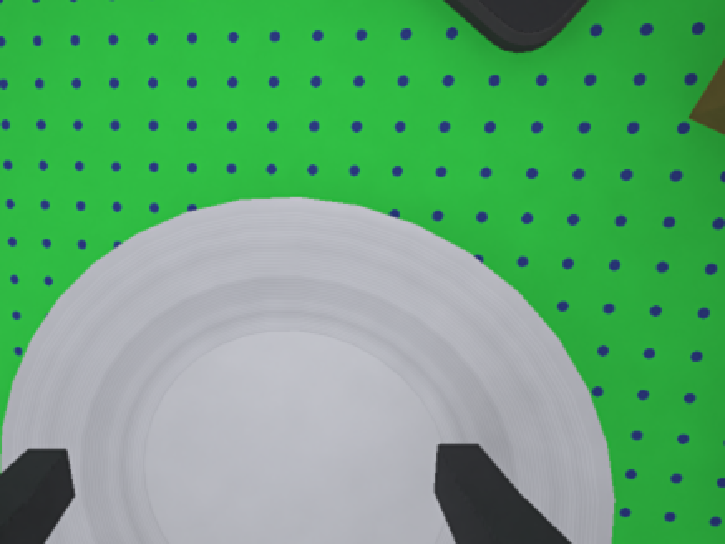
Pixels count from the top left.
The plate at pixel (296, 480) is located 2.4 cm from the end effector's fingertips.
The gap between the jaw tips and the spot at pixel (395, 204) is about 7.1 cm.
